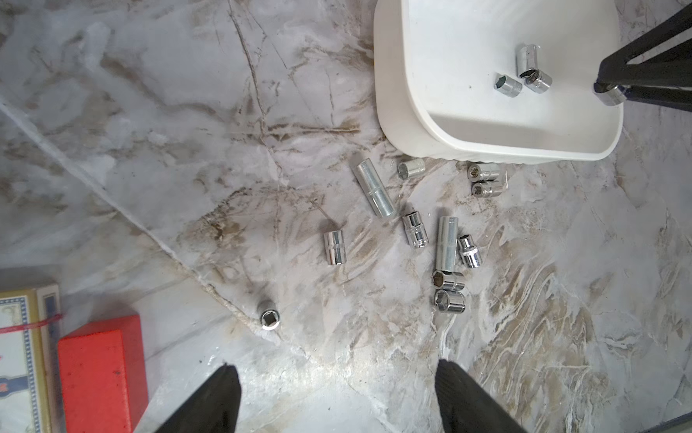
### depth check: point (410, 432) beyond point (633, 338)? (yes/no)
no

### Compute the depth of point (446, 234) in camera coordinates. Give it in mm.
246 mm

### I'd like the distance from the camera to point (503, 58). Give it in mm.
294 mm

